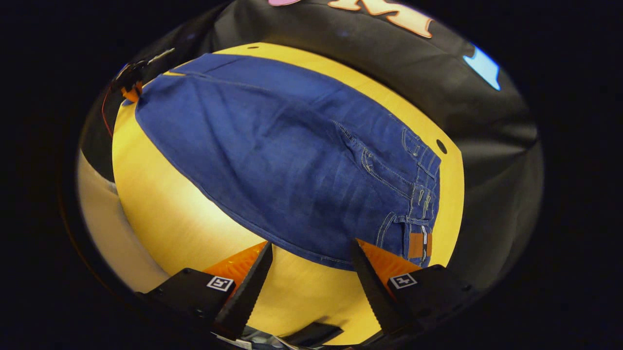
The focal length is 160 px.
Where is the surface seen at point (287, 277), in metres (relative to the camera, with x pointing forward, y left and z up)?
(0.146, 0.029, -0.132)

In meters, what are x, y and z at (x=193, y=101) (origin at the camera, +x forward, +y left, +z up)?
(0.198, 0.230, 0.171)

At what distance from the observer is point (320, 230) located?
0.172m

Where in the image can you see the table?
[161, 194]

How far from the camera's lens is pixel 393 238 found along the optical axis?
17.8 centimetres

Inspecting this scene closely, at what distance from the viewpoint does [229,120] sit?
7.76 inches

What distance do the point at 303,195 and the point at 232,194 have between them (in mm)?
86

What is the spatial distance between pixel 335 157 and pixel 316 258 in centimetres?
14.8

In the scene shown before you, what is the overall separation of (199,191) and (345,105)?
290 mm

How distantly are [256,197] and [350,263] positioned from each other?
0.476 feet

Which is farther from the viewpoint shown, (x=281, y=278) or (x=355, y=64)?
(x=355, y=64)

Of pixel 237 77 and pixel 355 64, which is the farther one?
pixel 355 64

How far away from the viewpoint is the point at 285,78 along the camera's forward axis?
0.263 metres

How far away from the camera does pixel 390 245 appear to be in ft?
0.569

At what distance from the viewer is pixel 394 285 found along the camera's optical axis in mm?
61

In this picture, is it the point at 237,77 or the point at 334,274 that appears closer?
the point at 334,274

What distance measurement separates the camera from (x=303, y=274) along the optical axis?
0.150m

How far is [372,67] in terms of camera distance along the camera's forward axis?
341 mm
